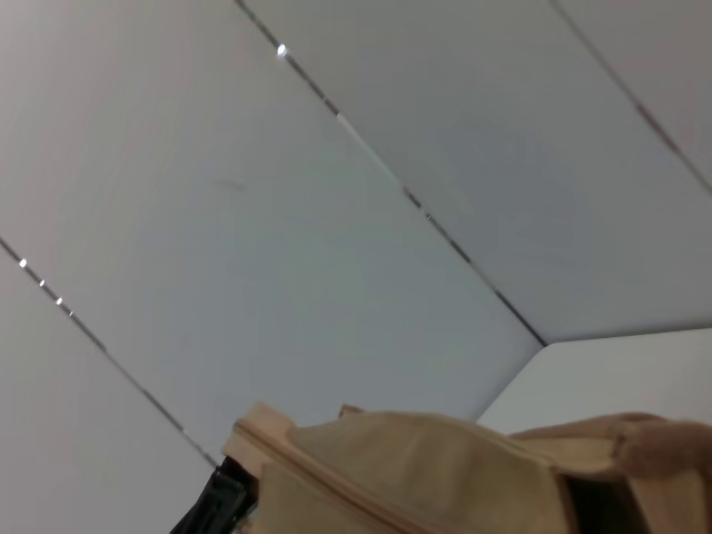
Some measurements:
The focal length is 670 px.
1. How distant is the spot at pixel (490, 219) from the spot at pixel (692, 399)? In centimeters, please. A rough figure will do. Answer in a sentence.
As the crow flies, the spot at pixel (692, 399) to the spot at pixel (490, 219) is 33 cm.
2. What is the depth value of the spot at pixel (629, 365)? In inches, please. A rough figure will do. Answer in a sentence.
From the lens, the spot at pixel (629, 365) is about 28 in away.
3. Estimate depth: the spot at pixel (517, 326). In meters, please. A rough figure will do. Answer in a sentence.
The range from the camera to the spot at pixel (517, 326) is 0.90 m.
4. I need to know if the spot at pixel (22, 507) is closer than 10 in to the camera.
No.
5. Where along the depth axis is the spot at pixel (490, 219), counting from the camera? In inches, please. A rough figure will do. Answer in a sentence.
The distance from the camera to the spot at pixel (490, 219) is 33 in.
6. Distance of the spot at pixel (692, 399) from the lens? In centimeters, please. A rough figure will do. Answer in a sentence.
From the viewpoint of this photo, the spot at pixel (692, 399) is 60 cm away.
